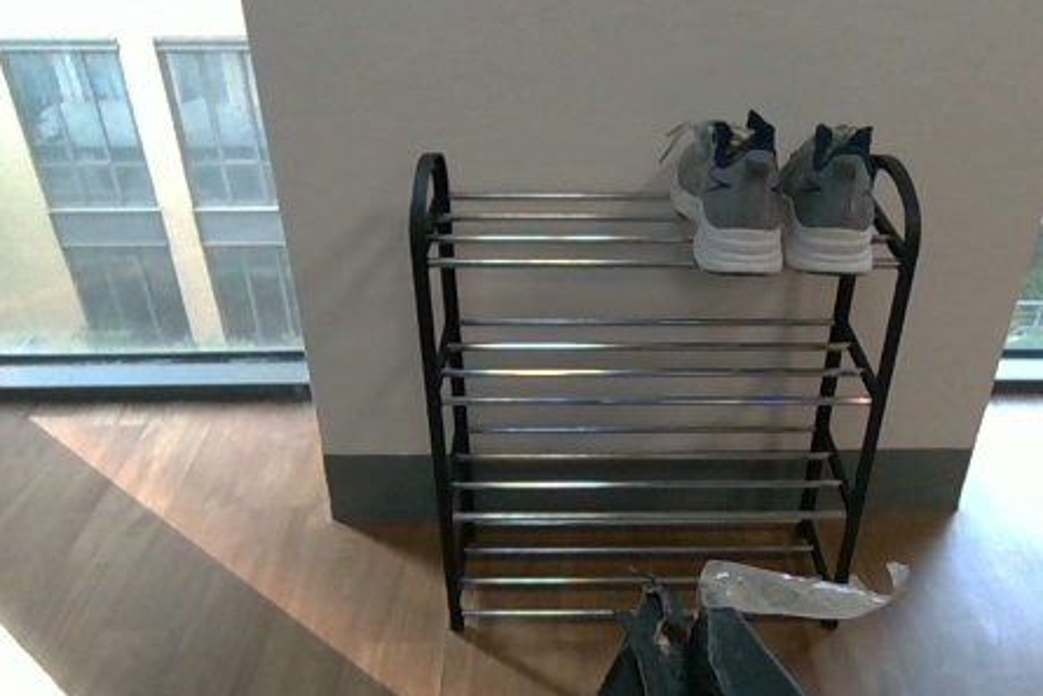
how long is the grey sneaker at [826, 174]
In millimeters, please. Leave out the unit.
125
What would you say the width of the grey sneaker at [826, 174] is? In millimeters, please. Leave out the unit.
73
Could you work out the distance between the rack at [629, 437] and the grey sneaker at [826, 174]? In millimeters, please. Leave out the unit.
515
Please tell me the depth of the rack as seen from the camera. In millimeters, please. Leave out the unit.
1239
